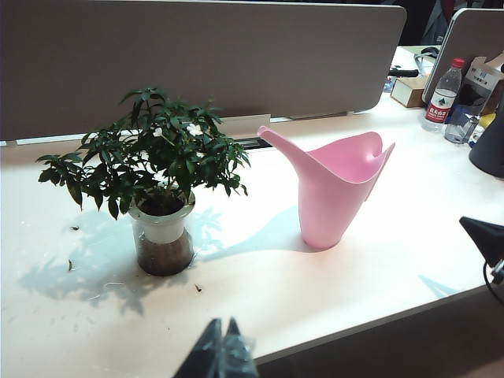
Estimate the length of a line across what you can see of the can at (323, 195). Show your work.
Physical span ~ 21.9 cm
Opposite edges: (321, 251), (326, 145)
Apparent span = sqrt((326 - 321)**2 + (251 - 145)**2) = 106 px
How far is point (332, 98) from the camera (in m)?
1.176
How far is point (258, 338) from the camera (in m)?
0.567
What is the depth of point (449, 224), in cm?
83.8
